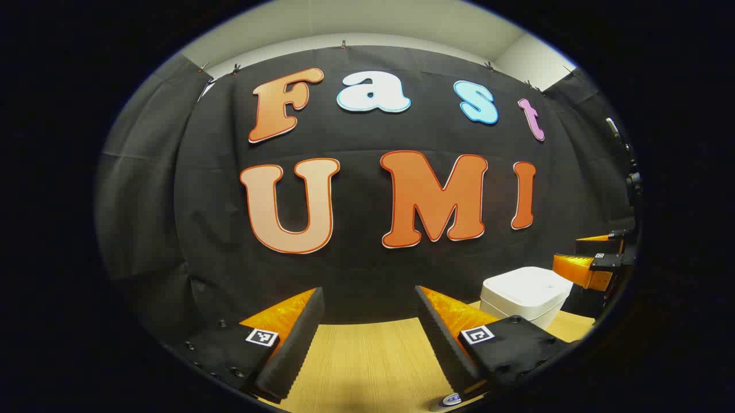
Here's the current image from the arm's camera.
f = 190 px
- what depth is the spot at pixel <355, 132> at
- About 49.3 centimeters
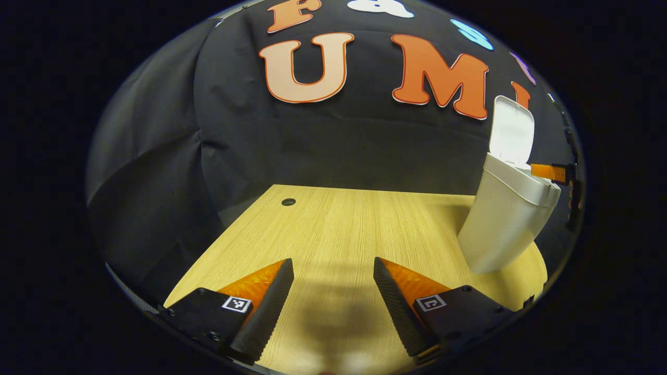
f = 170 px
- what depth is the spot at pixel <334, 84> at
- About 37.4 centimeters
